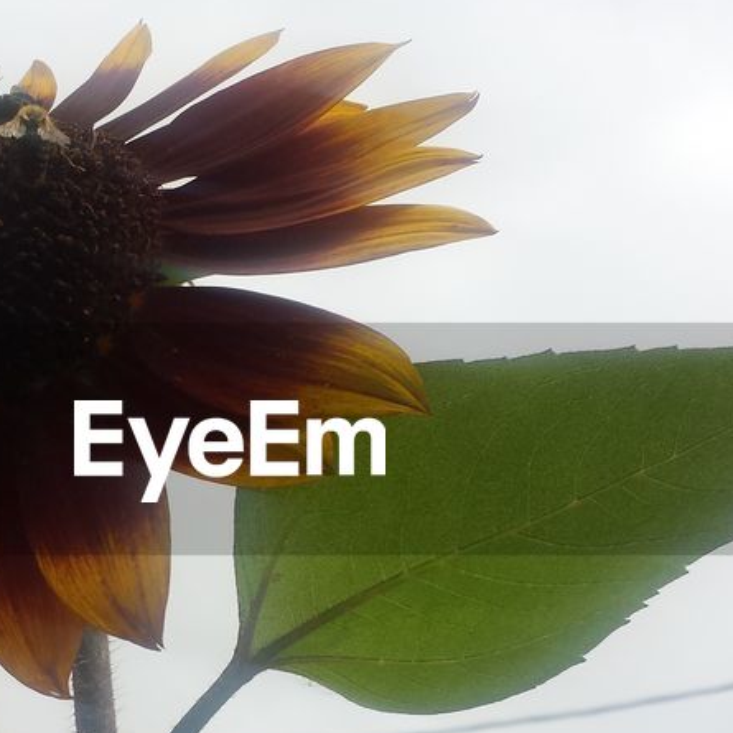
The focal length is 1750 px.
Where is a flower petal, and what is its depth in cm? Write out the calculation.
Pixel: (323, 242)
Edges: (167, 259), (491, 226)
Apparent span = sqrt((491 - 167)**2 + (259 - 226)**2) = 326 px
Physical span ~ 4.8 cm
Depth = focal length * physical span / apparent span = 1750 * 4.8 / 326 = 25.8 cm
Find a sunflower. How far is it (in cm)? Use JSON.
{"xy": [10, 341], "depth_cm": 24.1}
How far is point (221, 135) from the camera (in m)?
0.27
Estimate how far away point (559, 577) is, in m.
0.20
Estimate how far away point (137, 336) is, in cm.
25.1
